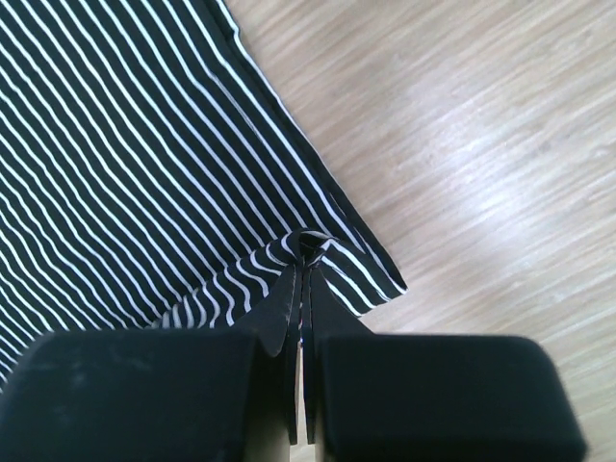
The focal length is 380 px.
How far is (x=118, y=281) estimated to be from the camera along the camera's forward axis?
0.826ft

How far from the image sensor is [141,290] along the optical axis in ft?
0.83

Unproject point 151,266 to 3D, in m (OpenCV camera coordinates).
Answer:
(-0.103, 0.023, 0.246)

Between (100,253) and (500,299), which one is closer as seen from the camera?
(500,299)

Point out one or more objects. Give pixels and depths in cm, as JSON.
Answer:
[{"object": "striped fabric", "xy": [144, 173], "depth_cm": 23.1}]

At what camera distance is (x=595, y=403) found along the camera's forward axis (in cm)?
23.7

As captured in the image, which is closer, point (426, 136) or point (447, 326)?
point (426, 136)

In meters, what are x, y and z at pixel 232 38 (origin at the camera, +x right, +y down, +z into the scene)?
(-0.042, -0.106, 0.206)

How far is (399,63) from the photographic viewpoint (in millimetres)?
201

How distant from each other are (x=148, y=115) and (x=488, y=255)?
21.8cm

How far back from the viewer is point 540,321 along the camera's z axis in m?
0.23

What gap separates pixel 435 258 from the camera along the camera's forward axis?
0.23m

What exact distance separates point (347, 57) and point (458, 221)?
0.11 meters

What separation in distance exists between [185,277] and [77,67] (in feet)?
0.46

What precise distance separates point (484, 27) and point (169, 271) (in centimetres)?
23.1

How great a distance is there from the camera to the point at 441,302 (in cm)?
23.2

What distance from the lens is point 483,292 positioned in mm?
227
